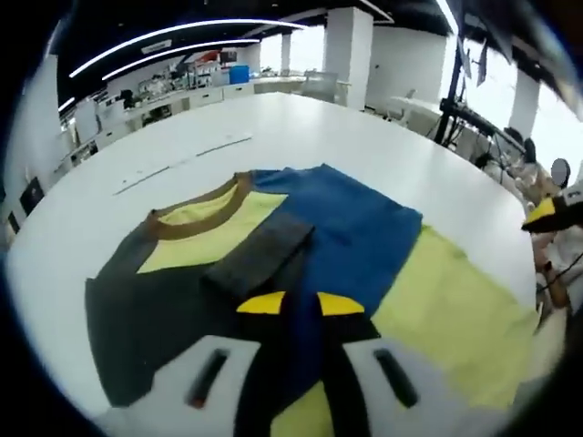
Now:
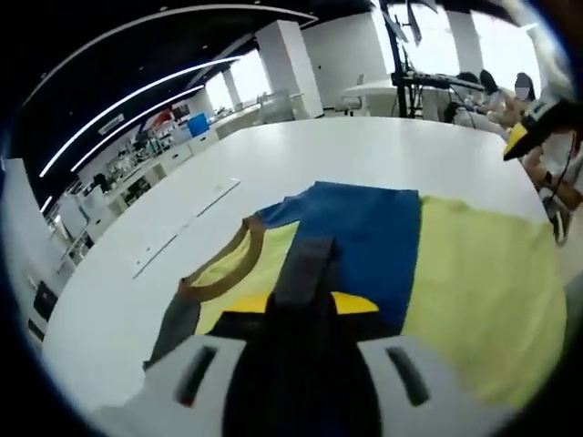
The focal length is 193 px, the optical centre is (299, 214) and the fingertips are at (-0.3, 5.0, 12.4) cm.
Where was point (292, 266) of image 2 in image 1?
[258, 239]
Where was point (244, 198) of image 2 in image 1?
[248, 153]
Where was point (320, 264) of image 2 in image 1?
[286, 249]
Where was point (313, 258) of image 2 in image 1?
[283, 240]
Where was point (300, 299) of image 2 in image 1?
[249, 278]
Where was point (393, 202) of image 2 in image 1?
[392, 216]
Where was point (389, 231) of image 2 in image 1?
[375, 244]
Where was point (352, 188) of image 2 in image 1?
[358, 185]
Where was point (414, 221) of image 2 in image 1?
[406, 246]
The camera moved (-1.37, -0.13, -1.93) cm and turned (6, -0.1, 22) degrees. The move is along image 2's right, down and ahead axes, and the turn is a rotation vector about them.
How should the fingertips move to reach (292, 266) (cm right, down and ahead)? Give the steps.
In image 1: (258, 239)
Lens distortion: small
Corrected for the turn = (258, 239) rotated by (-6, 0.1, -22) degrees = (274, 273)
Disparity in x = 274 − 292 = -18 px
Pixels from centre = 274 − 299 = -25 px
Depth = (focal length × move right − pixels from centre × move ahead) ÷ disparity = (193 × (-1.37) − (-25) × (-1.93)) ÷ (-18) = (-264.41 − 48.25) ÷ (-18) = -312.66 ÷ (-18) = 17.4 cm
Right of the camera = (x − centre x) × depth ÷ focal length = (292 − 299) × 17.4 ÷ 193 = -0.6 cm
Down from the camera = (y − centre y) × depth ÷ focal length = (266 − 214) × 17.4 ÷ 193 = 4.7 cm
Offset = (right, down, depth) − fingertips = (-0.6, 4.7, 17.4) − (-0.3, 5.0, 12.4) = (-0.3, -0.3, 5.0) cm
If I closed now, would that point be between the fingertips? no
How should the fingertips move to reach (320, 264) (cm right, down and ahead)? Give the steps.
In image 1: (286, 249)
Lens distortion: small
Corrected for the turn = (286, 249) rotated by (-6, 0.1, -22) degrees = (304, 272)
Disparity in x = 304 − 320 = -16 px
Pixels from centre = 304 − 299 = 5 px
Depth = (focal length × move right − pixels from centre × move ahead) ÷ disparity = (193 × (-1.37) − 5 × (-1.93)) ÷ (-16) = (-264.41 − (-9.65)) ÷ (-16) = -254.76 ÷ (-16) = 15.9 cm
Right of the camera ≈ 1.8 cm
Down from the camera ≈ 4.3 cm
Offset = (right, down, depth) − fingertips = (1.8, 4.3, 15.9) − (-0.3, 5.0, 12.4) = (2.1, -0.7, 3.5) cm
If I closed now, would that point be between the fingertips? no
